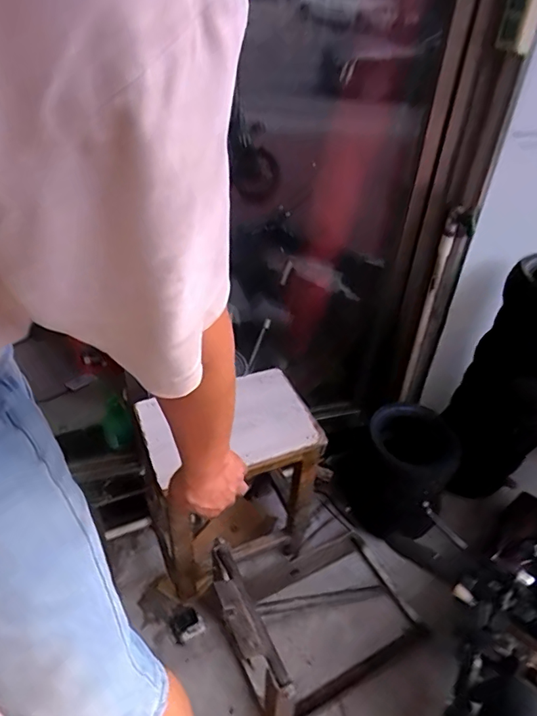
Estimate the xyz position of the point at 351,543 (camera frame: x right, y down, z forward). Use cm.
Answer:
(20.4, 45.5, 118.3)

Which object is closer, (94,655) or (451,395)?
(94,655)

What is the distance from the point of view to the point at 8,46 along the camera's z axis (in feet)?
0.52

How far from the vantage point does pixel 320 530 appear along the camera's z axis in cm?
121.5

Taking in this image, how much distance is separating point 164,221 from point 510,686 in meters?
0.89

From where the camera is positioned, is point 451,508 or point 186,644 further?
point 451,508

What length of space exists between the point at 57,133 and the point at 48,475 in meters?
0.37

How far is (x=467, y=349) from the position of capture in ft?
3.86

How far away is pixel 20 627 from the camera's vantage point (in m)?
0.45

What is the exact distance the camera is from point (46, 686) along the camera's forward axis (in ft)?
1.50

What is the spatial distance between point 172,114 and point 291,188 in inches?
65.54

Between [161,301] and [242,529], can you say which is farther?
[242,529]

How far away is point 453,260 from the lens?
1065 mm

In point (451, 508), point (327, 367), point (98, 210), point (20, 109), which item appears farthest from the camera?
point (327, 367)

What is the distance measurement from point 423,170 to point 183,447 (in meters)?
0.82

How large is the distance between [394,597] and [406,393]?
1.648ft

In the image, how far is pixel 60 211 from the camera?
20.8 centimetres

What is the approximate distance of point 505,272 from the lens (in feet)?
3.34

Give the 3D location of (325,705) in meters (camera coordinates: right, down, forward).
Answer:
(0.109, 0.664, 0.922)

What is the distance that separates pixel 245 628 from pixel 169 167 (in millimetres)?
787

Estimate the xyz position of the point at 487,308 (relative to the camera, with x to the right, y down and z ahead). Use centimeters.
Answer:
(48.7, -11.0, 107.3)

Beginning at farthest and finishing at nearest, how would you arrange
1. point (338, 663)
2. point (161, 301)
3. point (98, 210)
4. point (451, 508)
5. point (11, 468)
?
point (451, 508), point (338, 663), point (11, 468), point (161, 301), point (98, 210)

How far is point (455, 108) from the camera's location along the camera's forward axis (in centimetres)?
93.5
